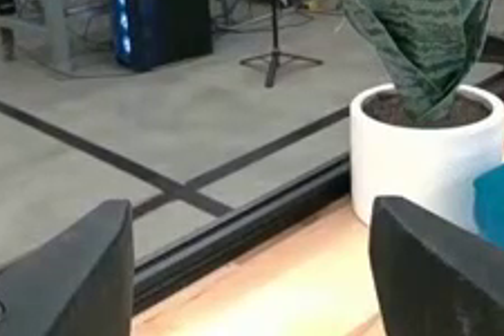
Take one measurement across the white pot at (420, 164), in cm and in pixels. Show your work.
True size ≈ 9.2 cm
Edges: (349, 150), (501, 161)
Size in pixels = √((501 − 349)² + (161 − 150)²) = 152 px
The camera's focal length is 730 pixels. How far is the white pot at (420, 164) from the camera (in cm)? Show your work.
Depth = focal length × true size ÷ size in pixels = 730 × 9.2 ÷ 152 = 44.2 cm
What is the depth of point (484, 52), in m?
0.692
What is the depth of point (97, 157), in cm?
272.2
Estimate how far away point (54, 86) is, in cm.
355.0
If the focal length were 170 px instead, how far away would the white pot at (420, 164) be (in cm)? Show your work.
Depth = focal length × true size ÷ size in pixels = 170 × 9.2 ÷ 152 = 10.3 cm
